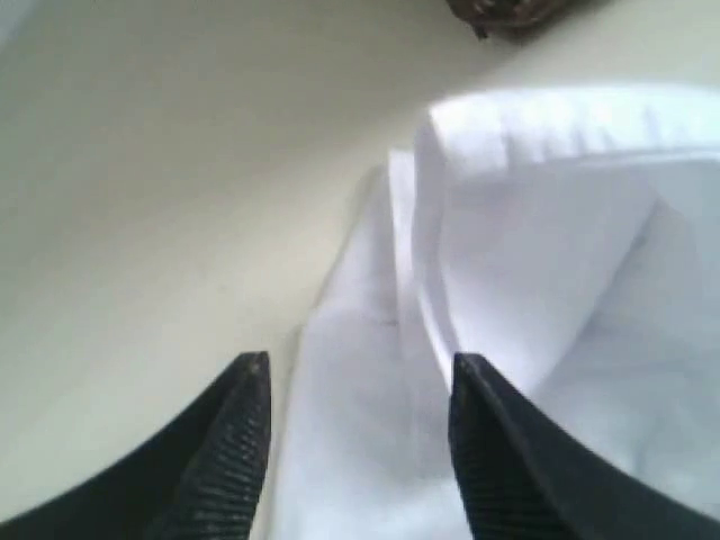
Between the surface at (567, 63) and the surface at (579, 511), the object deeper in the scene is the surface at (567, 63).
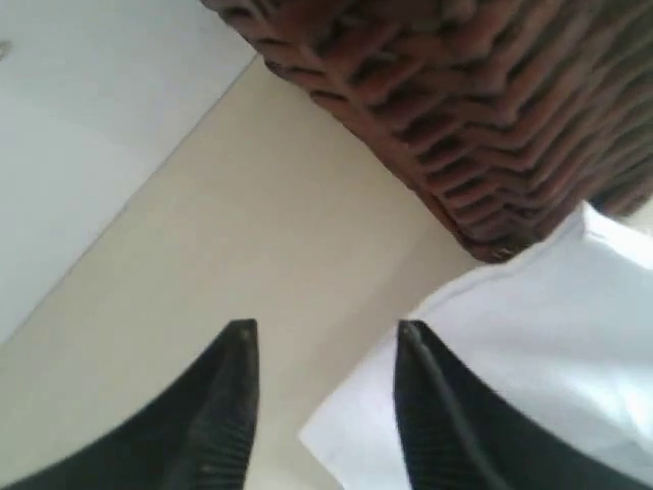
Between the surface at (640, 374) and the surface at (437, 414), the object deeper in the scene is the surface at (640, 374).
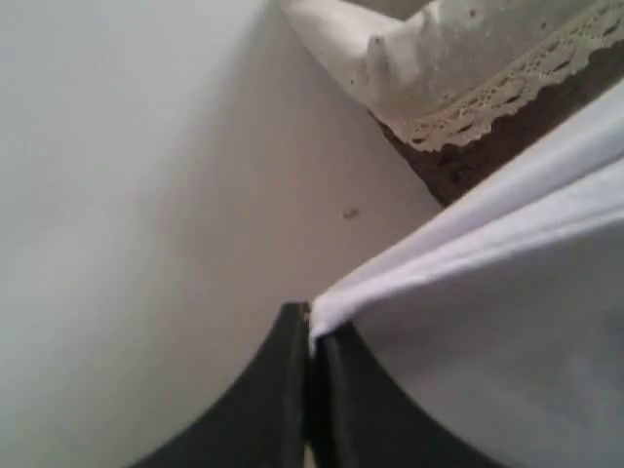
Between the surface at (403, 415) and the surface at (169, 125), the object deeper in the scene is the surface at (169, 125).
